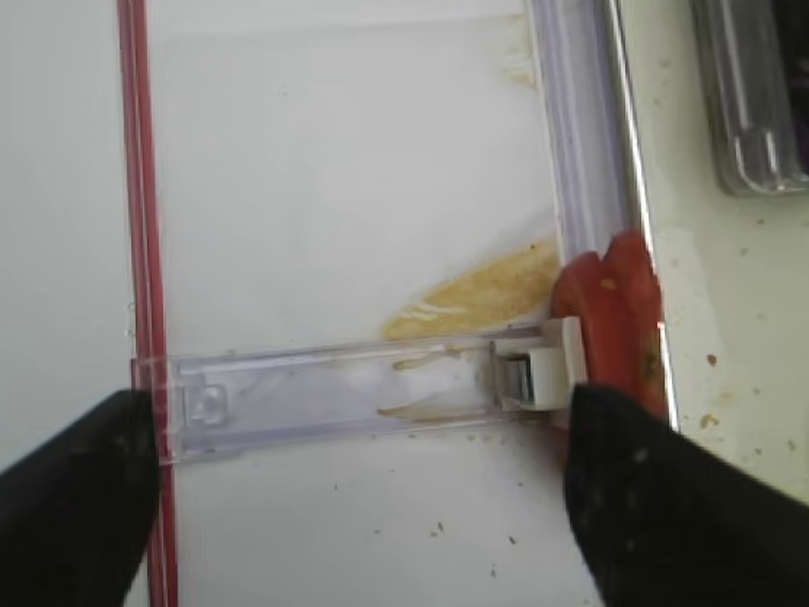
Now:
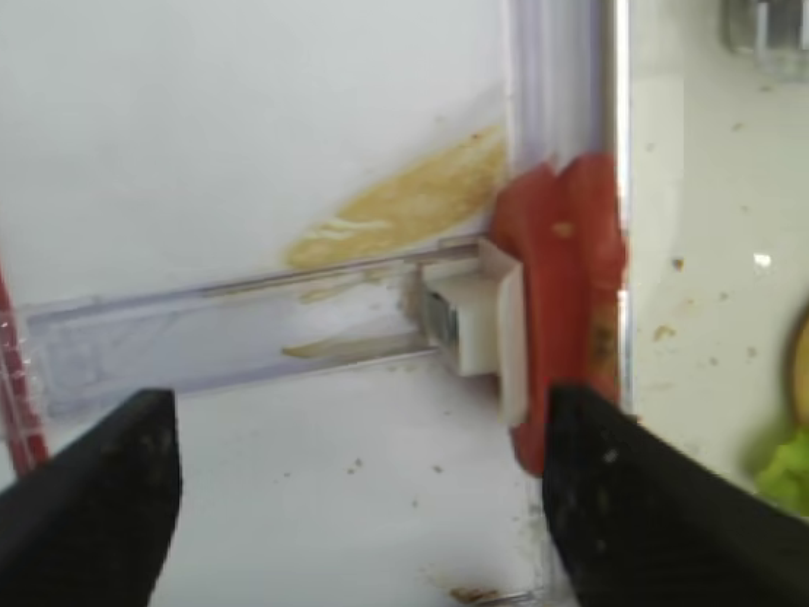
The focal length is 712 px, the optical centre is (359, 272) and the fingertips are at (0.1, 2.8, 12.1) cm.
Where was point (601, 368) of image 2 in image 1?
[650, 386]
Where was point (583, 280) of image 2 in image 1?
[630, 319]
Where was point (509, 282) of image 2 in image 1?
[570, 326]
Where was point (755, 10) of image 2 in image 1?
[732, 145]
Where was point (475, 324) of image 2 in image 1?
[546, 363]
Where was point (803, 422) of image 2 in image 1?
out of view
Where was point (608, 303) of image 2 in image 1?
[651, 331]
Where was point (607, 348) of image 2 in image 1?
[653, 368]
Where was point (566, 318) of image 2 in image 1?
[619, 354]
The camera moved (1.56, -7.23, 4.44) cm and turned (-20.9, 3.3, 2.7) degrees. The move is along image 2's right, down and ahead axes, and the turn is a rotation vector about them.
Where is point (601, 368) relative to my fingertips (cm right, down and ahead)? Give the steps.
Same point in image 1: (650, 386)
Lens distortion: small
With the camera's turn undone = (650, 386) rotated by (20.9, -3.3, -2.7) degrees = (605, 111)
Disparity in y = 111 - 368 = -257 px
Pixels from centre = 111 - 272 = -161 px
Depth = (focal length * move down - pixels from centre * move ahead) / disparity = (712 * (-7.23) - (-161) * 4.44) / (-257) = (-5147.76 - (-714.84)) / (-257) = -4432.92 / (-257) = 17.2 cm
Right of the camera = (x - centre x) * depth / focal length = (601 - 359) * 17.2 / 712 = 5.8 cm
Down from the camera = (y - centre y) * depth / focal length = (368 - 272) * 17.2 / 712 = 2.3 cm
From the fingertips = (right, down, depth) - fingertips = (5.8, 2.3, 17.2) - (0.1, 2.8, 12.1) = (5.7, -0.5, 5.1) cm
Would closing now pinch that exact spot? no
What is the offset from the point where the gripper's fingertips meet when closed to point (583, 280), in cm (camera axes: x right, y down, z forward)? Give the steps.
Same point in image 1: (630, 319)
Lens distortion: small
With the camera's turn undone = (630, 319) rotated by (20.9, -3.3, -2.7) degrees = (591, 42)
Disparity in y = 42 - 280 = -238 px
Pixels from centre = 42 - 272 = -230 px
Depth = (focal length * move down - pixels from centre * move ahead) / disparity = (712 * (-7.23) - (-230) * 4.44) / (-238) = (-5147.76 - (-1021.2)) / (-238) = -4126.56 / (-238) = 17.3 cm
Right of the camera = (x - centre x) * depth / focal length = (583 - 359) * 17.3 / 712 = 5.4 cm
Down from the camera = (y - centre y) * depth / focal length = (280 - 272) * 17.3 / 712 = 0.2 cm
From the fingertips = (right, down, depth) - fingertips = (5.4, 0.2, 17.3) - (0.1, 2.8, 12.1) = (5.3, -2.6, 5.2) cm
Would closing now pinch that exact spot? no
